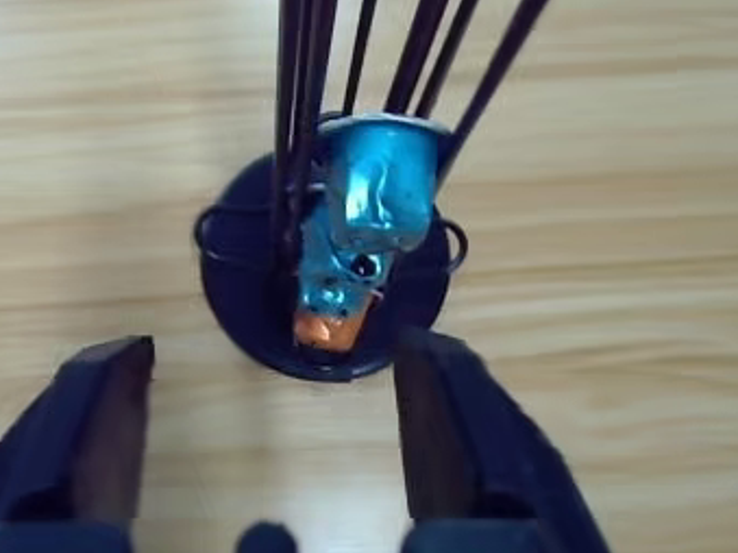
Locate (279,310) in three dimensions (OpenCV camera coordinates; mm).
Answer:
(-38, 14, 274)

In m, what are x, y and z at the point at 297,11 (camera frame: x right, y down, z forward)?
(-0.014, -0.048, 0.127)

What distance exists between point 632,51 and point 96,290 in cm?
28.1

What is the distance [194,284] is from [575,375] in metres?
0.17

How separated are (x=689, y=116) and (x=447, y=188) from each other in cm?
12.4

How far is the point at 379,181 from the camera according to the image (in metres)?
0.15

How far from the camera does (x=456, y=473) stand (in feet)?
0.30

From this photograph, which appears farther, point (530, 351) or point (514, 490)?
point (530, 351)

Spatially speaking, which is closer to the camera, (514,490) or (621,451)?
(514,490)

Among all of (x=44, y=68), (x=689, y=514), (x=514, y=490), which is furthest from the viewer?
(x=44, y=68)

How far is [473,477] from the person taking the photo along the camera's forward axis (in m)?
0.08

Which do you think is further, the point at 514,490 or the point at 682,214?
the point at 682,214

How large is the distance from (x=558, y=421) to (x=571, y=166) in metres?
0.12

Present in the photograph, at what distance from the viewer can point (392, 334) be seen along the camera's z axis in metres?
0.28

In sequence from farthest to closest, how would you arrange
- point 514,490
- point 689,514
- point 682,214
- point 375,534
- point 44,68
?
1. point 682,214
2. point 44,68
3. point 689,514
4. point 375,534
5. point 514,490

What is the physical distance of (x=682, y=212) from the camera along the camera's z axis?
1.081 ft

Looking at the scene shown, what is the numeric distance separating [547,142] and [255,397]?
0.18m

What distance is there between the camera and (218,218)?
0.931ft

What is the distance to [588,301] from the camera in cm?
30.8

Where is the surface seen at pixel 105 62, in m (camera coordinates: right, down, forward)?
(-0.125, -0.102, 0.311)

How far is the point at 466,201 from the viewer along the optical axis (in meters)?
0.32

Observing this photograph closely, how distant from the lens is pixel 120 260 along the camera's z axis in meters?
0.28

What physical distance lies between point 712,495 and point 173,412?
0.23m
